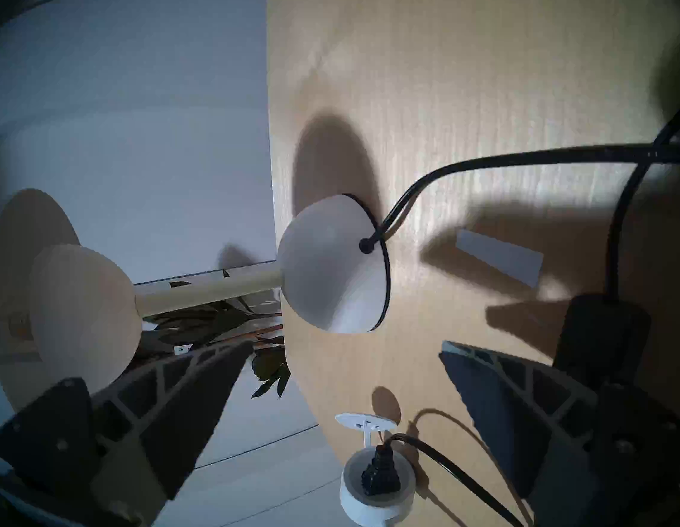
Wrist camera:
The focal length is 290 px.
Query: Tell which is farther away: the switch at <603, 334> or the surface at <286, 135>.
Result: surface at <286, 135>
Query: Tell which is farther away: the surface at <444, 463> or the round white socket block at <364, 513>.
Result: round white socket block at <364, 513>
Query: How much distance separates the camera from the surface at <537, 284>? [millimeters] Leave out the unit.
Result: 109
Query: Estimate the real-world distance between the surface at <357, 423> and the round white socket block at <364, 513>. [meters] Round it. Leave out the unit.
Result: 0.07
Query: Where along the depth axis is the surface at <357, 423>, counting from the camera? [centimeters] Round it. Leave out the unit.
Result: 23
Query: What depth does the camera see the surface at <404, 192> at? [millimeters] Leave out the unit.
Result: 173
